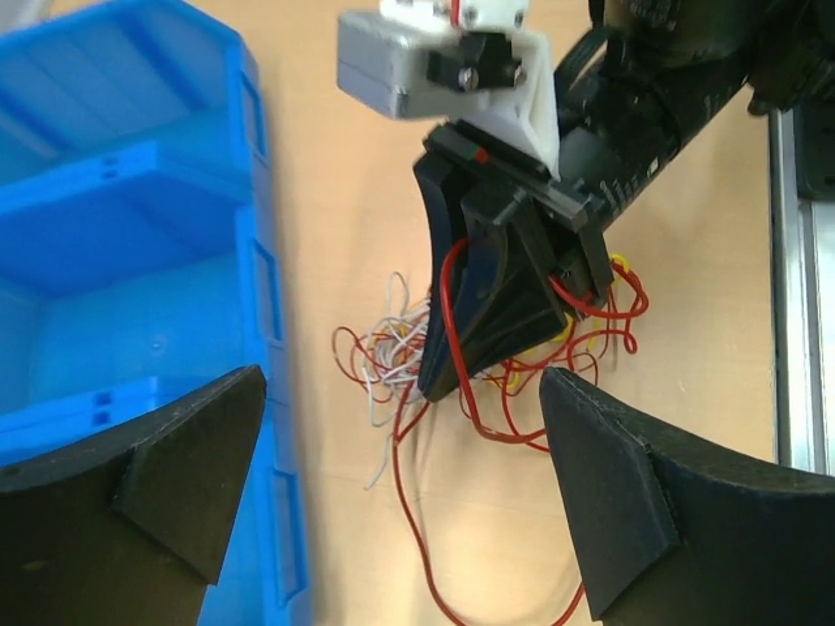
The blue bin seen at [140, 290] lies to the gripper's left.
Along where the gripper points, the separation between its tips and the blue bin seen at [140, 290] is 7.9in.
